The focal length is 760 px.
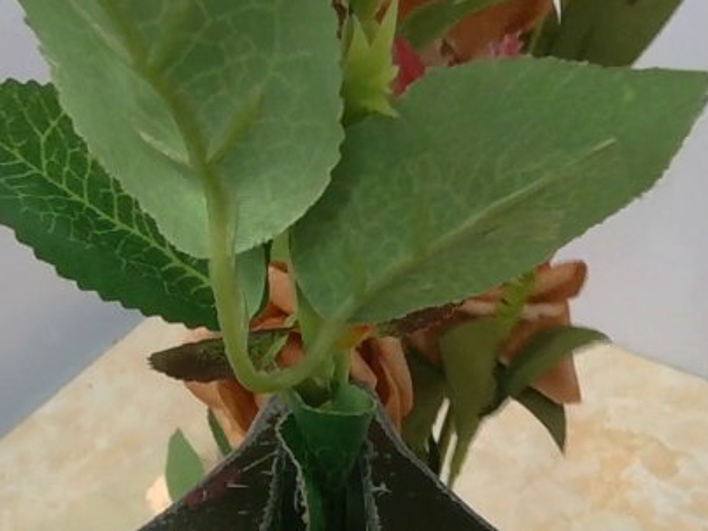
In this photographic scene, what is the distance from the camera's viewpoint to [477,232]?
90mm

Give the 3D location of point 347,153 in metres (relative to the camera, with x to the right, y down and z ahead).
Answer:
(-0.001, -0.013, 0.087)

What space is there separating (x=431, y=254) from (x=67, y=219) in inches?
1.78

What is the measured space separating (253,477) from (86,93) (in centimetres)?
4.9

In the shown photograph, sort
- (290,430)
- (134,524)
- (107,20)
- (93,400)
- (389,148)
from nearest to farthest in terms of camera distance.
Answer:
(107,20)
(389,148)
(290,430)
(134,524)
(93,400)

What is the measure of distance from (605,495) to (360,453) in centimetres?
43.7

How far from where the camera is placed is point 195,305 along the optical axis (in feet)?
0.325

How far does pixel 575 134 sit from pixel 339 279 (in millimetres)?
32

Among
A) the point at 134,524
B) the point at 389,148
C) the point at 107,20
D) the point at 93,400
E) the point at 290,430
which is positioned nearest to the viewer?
the point at 107,20

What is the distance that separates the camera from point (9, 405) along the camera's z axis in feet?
2.308

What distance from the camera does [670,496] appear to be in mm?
479

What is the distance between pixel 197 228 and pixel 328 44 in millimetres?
24

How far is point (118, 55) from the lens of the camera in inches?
2.70

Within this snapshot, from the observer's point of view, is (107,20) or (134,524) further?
(134,524)

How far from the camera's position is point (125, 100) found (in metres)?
0.073

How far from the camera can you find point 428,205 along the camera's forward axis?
0.289 ft

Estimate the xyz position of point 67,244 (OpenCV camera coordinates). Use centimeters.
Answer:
(-3.6, -0.3, 9.5)

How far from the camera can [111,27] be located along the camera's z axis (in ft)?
0.219

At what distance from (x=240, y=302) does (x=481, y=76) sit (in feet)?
0.126

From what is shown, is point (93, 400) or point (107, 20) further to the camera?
point (93, 400)

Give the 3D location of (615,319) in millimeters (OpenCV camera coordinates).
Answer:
(199, 42, 575)

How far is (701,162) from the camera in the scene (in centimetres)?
45.8

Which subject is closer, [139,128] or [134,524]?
[139,128]
